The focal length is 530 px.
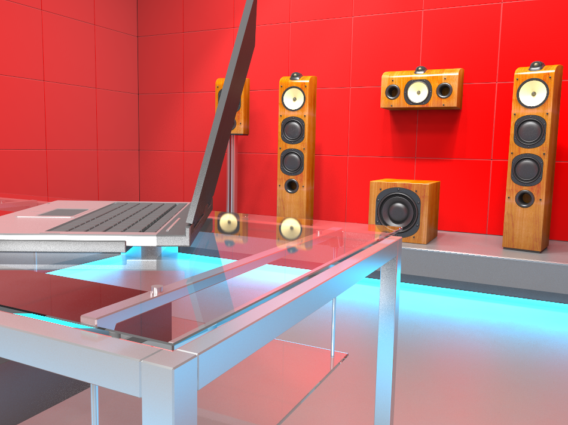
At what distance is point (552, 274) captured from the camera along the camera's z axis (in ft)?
8.82

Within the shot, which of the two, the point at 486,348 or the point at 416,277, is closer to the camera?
the point at 486,348

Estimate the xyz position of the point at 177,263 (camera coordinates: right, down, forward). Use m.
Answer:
(-0.11, 0.05, 0.52)

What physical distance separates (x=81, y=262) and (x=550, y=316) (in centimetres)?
264

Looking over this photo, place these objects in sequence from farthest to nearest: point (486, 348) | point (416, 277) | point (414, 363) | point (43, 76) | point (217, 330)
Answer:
point (43, 76)
point (416, 277)
point (486, 348)
point (414, 363)
point (217, 330)

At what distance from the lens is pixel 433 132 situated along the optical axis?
12.0ft

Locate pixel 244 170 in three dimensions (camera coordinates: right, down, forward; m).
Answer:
(-0.32, -0.35, 4.34)

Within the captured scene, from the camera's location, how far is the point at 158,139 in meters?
4.70

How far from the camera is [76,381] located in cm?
66

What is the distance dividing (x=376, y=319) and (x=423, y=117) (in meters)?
1.72

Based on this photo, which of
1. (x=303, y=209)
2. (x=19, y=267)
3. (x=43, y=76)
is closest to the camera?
(x=19, y=267)

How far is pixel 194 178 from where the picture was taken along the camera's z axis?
15.0 ft

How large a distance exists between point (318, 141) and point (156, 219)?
3.40 m

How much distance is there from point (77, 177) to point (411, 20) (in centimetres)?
278

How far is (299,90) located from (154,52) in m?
1.79

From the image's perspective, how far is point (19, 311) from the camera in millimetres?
369

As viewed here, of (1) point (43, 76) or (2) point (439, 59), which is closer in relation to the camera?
(2) point (439, 59)

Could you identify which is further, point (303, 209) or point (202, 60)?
point (202, 60)

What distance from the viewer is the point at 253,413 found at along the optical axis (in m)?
0.65

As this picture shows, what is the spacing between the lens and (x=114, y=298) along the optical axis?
40 cm

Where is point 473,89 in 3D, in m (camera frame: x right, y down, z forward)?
(1.25, -0.82, 3.50)

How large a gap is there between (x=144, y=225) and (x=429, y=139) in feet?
10.8

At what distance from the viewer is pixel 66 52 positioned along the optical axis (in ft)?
13.2
